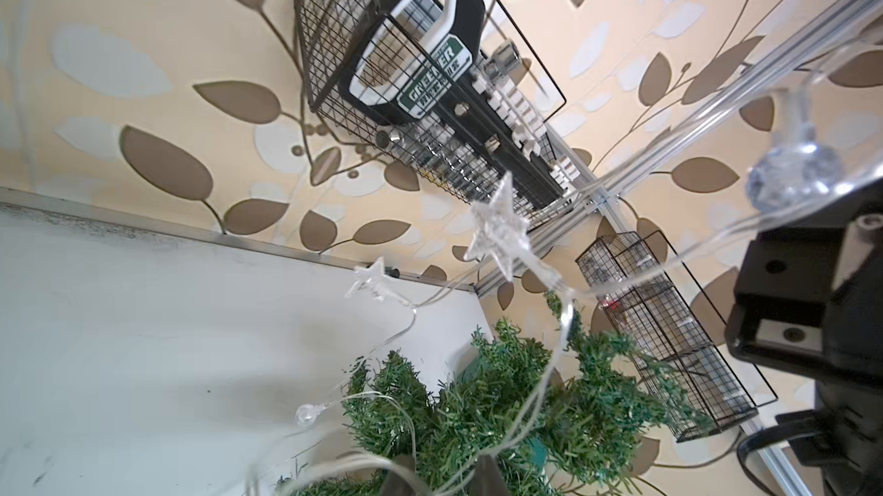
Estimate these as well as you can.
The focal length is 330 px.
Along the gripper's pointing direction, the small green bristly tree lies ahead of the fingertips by 10.8 cm.
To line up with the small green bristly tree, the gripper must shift right.
